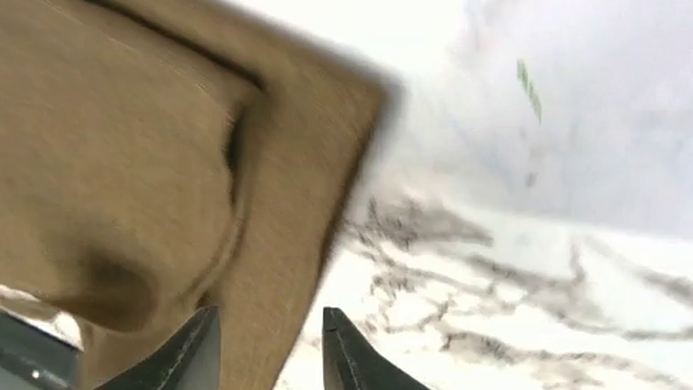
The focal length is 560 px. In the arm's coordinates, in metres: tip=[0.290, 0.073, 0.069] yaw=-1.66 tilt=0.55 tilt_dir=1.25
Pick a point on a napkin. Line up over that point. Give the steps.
Napkin: at (74, 128)
Where the gripper would land: (360, 206)
Offset right in the picture ≈ -0.126 m
Offset up in the picture ≈ -0.005 m, ignoring height (the point only appears above the landing spot because of the viewpoint)
Picture right, in the arm's axes = (cos(yaw), sin(yaw)) = (cos(-1.66), sin(-1.66)) = (-0.089, -0.996)
Picture up, in the arm's axes = (-sin(yaw), cos(yaw)) = (0.996, -0.089)
Move = offset right × picture right + offset up × picture up = -0.126 × (-0.089, -0.996) + (-0.005) × (0.996, -0.089) = (0.006, 0.126) m
Goal = tip + move = (0.290, 0.073) + (0.006, 0.126) = (0.296, 0.199) m
Length of the move = √(0.006² + 0.126²) = 0.126 m
Lined up to begin with (within 0.02 m)? 0.126 ≥ 0.02, so no
